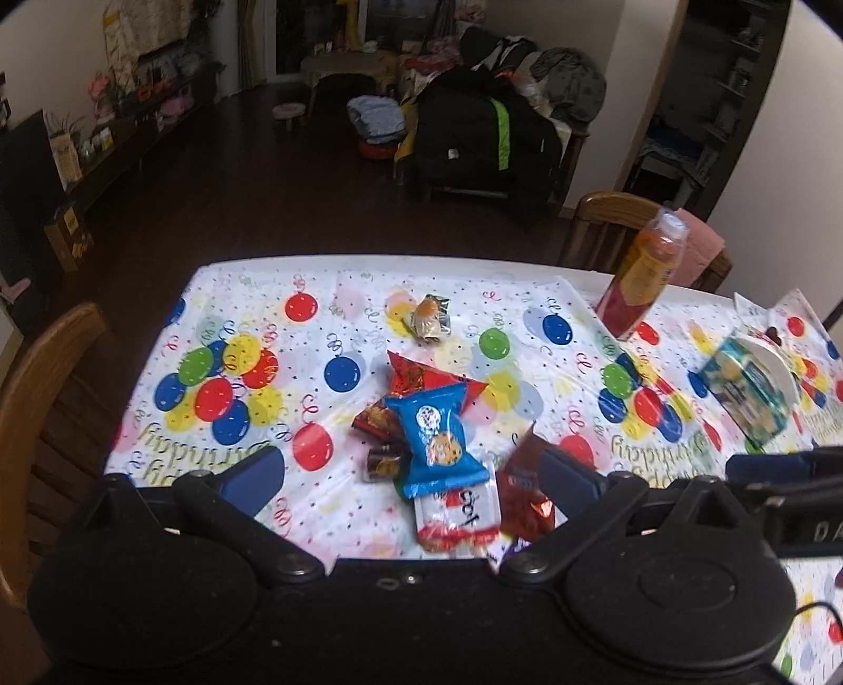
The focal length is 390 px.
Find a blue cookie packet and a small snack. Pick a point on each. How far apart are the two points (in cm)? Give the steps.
Blue cookie packet: pixel (428, 414), depth ≈ 30.5 cm
Small snack: pixel (428, 322), depth ≈ 42.8 cm
Difference across the image ≈ 8.4 cm
Depth difference = 42.8 - 30.5 = 12.3 cm
Distance = √(difference across the image² + depth difference²) = √(8.4² + 12.3²) = 14.9 cm
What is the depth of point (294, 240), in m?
1.672
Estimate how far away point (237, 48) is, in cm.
297.4
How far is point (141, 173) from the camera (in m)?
2.074
